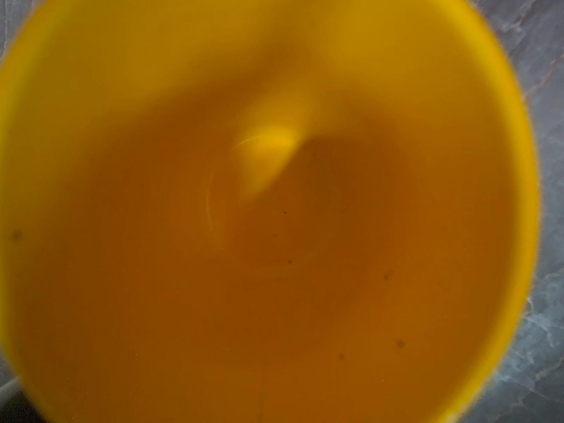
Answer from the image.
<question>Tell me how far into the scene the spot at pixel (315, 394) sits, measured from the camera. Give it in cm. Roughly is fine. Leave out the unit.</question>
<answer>6</answer>
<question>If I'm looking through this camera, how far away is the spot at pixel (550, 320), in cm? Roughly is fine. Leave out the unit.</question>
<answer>13</answer>
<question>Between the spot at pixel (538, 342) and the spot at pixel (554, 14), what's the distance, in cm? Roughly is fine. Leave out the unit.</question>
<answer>16</answer>
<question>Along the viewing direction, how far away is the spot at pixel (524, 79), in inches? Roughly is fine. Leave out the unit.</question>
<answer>5</answer>
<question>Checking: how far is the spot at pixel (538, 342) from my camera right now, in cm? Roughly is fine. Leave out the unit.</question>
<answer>14</answer>
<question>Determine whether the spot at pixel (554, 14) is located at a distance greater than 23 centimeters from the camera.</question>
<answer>no</answer>
